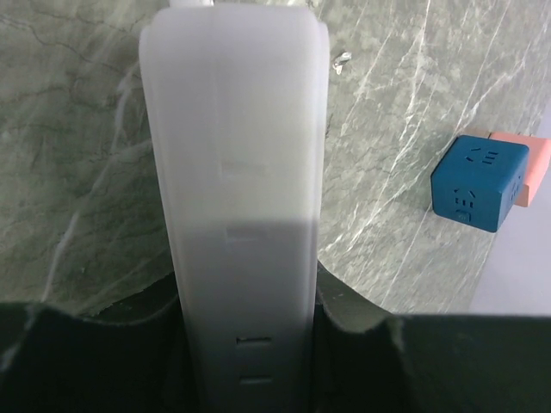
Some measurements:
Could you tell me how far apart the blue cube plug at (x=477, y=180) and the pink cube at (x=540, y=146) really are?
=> 0.146 m
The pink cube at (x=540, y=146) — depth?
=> 0.361 m
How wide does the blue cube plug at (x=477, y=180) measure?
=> 0.077 m
